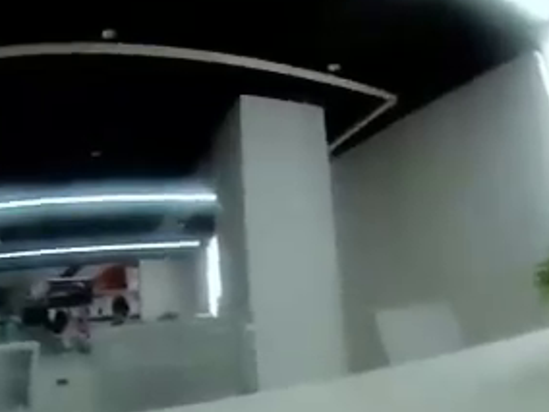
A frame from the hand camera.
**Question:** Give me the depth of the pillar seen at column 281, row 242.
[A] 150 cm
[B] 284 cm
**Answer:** [B]

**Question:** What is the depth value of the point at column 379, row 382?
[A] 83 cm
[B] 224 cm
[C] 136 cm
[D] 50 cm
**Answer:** [A]

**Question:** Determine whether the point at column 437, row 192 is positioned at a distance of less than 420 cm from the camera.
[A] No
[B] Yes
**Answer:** [B]

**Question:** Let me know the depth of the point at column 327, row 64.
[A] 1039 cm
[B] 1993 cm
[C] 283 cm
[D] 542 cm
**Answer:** [C]

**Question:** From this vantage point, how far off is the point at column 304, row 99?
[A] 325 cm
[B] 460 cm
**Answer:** [A]

